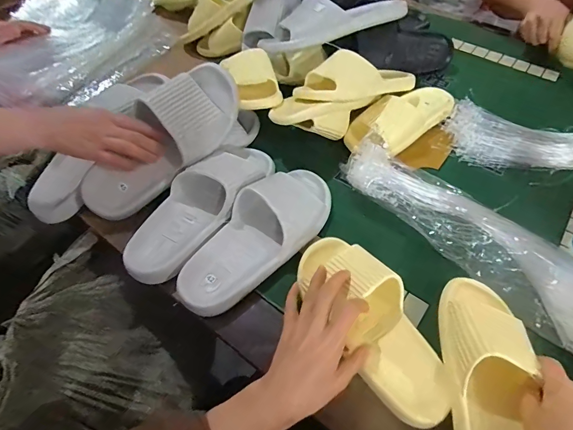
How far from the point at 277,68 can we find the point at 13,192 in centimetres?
55.5

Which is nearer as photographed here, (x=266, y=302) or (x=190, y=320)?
(x=266, y=302)

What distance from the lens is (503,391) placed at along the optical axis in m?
0.345

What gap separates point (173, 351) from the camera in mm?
589

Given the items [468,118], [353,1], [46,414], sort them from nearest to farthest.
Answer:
[46,414] → [468,118] → [353,1]

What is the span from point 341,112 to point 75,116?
52.9cm

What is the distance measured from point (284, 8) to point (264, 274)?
557mm

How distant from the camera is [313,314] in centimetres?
36.8

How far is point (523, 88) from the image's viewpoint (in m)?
0.683

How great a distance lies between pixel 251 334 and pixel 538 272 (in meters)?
0.371

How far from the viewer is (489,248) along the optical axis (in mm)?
474

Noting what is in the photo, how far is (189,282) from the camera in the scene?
453 millimetres

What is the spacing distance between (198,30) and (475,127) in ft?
2.198

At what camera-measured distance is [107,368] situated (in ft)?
1.628

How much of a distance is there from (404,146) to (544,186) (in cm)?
23.2

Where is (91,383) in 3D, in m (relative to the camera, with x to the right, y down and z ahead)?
(-0.261, 0.226, 0.469)

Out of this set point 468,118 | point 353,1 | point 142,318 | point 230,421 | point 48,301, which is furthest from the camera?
point 353,1

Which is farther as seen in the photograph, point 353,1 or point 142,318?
point 353,1

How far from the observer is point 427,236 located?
0.502m

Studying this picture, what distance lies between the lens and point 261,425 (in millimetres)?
327

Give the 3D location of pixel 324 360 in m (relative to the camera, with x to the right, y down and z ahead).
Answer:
(0.038, 0.145, 0.343)

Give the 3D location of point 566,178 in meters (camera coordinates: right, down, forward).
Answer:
(0.468, -0.061, 0.575)

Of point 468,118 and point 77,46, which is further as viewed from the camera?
point 77,46
